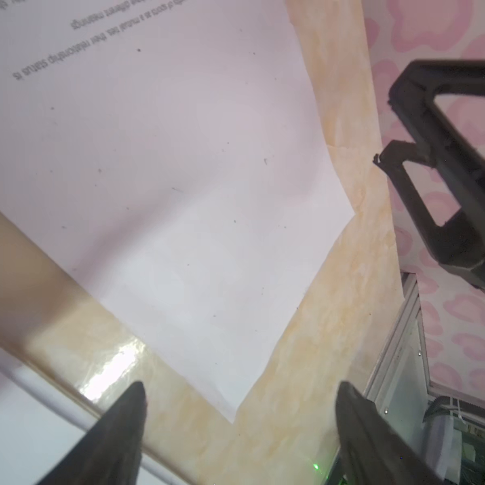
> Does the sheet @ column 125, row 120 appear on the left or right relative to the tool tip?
Left
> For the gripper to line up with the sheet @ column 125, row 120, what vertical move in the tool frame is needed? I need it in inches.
Up: 3.1 inches
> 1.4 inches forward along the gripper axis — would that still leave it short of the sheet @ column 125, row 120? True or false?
True
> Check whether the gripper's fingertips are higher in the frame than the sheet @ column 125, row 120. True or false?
False
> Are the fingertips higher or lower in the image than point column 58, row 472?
Higher
